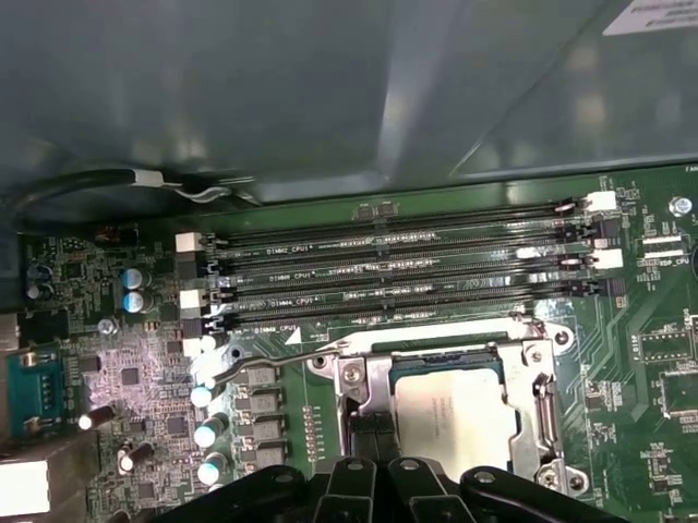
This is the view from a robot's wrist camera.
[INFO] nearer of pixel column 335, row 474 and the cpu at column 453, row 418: pixel column 335, row 474
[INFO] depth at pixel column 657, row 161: 6.5 inches
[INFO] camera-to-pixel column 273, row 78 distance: 3.1 inches
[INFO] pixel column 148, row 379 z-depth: 6.7 inches
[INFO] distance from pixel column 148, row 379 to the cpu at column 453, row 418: 4.6 inches
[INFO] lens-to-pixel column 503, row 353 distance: 6.3 inches
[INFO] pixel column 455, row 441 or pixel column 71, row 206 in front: pixel column 71, row 206
